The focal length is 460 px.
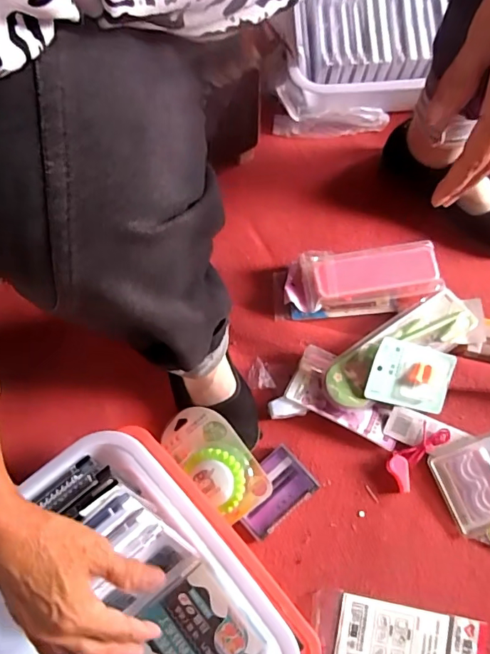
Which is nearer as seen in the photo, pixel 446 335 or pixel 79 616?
pixel 79 616

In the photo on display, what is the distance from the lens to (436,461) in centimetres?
53.1

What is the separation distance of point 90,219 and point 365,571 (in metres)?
0.492

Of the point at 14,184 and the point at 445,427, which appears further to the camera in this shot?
the point at 445,427

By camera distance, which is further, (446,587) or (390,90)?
(390,90)

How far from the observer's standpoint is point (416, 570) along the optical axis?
19.68 inches

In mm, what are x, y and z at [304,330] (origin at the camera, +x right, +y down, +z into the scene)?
(80, 12, 612)

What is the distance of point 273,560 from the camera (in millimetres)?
510

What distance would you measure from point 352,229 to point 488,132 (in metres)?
0.383

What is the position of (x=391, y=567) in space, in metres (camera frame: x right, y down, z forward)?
(0.175, 0.288, 0.501)

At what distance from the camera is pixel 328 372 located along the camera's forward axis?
559mm

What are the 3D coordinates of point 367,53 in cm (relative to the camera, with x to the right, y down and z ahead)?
(16.5, -34.8, 68.3)

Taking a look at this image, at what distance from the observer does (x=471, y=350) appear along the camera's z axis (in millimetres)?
581

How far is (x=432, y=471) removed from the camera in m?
0.530

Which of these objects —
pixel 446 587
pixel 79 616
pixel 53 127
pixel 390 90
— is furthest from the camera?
pixel 390 90

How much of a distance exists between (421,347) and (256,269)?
243 mm

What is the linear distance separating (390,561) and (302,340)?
293 millimetres

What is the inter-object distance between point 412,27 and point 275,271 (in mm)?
373

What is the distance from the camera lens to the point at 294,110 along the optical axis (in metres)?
0.709

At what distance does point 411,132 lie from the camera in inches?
24.63

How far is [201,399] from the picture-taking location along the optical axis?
55.3 centimetres

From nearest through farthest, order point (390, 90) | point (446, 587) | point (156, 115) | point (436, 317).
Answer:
point (156, 115), point (446, 587), point (436, 317), point (390, 90)

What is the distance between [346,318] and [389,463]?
0.654 feet
